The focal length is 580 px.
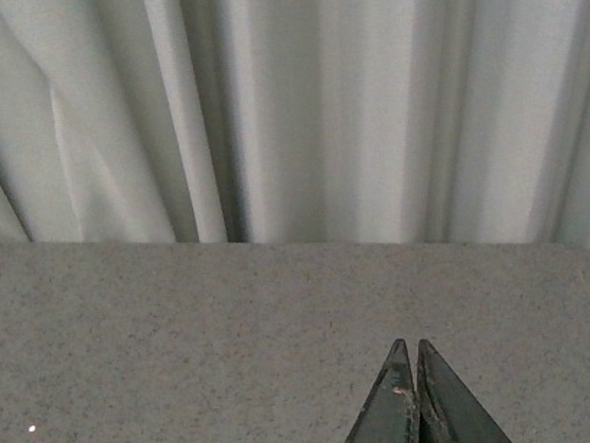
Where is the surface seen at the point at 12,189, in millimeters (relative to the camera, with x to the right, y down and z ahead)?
(-290, -33, 620)

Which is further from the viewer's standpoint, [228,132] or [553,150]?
[228,132]

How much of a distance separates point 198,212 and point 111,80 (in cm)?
15.7

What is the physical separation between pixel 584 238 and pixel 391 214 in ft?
0.748

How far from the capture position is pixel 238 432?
0.407m

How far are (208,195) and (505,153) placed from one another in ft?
0.991

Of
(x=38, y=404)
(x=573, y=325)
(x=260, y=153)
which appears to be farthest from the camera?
(x=260, y=153)

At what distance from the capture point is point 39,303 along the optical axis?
0.546 meters

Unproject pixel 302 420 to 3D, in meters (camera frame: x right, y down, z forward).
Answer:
(0.006, 0.143, 0.413)

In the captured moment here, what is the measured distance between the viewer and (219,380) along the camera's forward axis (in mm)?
451

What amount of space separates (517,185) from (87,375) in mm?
426

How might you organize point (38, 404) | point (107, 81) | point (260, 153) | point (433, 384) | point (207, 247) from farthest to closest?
point (207, 247), point (260, 153), point (107, 81), point (38, 404), point (433, 384)

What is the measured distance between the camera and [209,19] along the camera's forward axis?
528 millimetres

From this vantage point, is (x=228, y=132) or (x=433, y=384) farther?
(x=228, y=132)

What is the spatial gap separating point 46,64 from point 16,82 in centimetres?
7.6

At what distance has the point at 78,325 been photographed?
0.517 m

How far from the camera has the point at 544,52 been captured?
0.477m

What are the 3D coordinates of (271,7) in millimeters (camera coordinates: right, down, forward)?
(-19, -183, 496)

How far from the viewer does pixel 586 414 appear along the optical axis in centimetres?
39.6

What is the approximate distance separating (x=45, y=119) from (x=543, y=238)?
1.730ft

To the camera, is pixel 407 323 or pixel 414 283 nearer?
pixel 407 323

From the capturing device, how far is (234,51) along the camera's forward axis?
1.679 feet

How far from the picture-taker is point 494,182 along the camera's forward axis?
0.576m
